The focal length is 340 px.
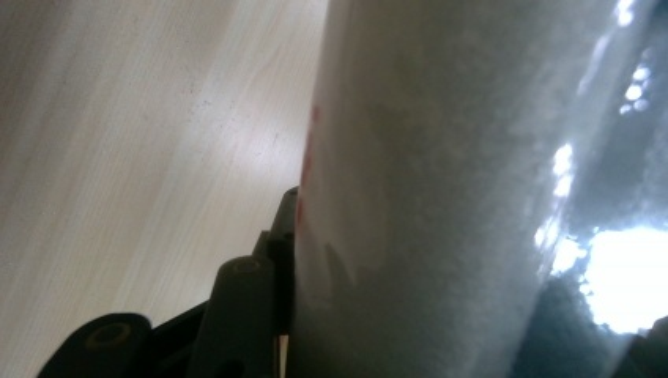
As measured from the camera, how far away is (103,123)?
0.482ft

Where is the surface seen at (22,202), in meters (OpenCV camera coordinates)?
(-0.116, 0.005, 0.127)

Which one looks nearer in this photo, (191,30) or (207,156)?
(191,30)

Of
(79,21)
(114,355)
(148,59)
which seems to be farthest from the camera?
(148,59)

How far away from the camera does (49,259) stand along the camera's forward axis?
0.480ft

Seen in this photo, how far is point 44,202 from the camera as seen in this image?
0.14 m

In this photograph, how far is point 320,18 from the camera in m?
0.33

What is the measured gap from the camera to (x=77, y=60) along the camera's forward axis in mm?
127

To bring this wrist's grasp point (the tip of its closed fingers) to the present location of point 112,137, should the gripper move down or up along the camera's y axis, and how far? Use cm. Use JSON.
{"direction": "up", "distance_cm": 3.2}

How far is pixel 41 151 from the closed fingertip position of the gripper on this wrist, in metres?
0.12

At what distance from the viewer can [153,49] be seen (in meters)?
0.16

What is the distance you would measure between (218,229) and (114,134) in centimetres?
14.0

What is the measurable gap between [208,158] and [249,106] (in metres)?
0.06

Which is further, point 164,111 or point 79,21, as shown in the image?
point 164,111

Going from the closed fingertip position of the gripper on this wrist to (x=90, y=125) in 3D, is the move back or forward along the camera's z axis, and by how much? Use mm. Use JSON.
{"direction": "forward", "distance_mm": 29}

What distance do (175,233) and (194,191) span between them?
0.03 metres

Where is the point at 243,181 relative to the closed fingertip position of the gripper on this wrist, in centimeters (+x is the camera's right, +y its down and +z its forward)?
(-8.6, -1.5, 18.2)

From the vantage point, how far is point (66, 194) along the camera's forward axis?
0.14 metres

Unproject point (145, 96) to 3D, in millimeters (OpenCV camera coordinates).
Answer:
(-90, -45, 163)

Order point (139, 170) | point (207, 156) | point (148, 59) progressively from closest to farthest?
point (148, 59)
point (139, 170)
point (207, 156)

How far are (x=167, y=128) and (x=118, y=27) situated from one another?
5.8 centimetres

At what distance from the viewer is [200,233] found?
0.26 meters

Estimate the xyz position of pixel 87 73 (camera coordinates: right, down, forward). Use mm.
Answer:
(-95, -45, 132)

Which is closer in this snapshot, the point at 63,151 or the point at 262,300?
the point at 262,300

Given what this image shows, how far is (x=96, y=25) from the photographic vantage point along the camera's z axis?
12.9 centimetres

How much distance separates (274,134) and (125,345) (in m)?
0.28

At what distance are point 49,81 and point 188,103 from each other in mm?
77
